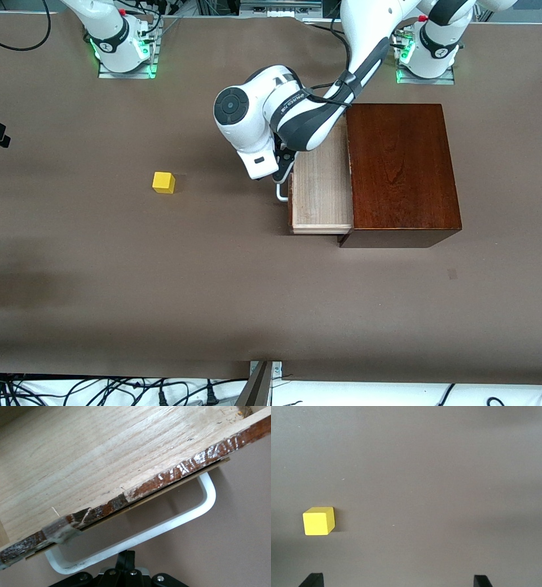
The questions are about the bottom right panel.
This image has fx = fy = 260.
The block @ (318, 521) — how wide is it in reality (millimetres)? 65 millimetres.
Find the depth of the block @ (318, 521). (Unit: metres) 0.529 metres.
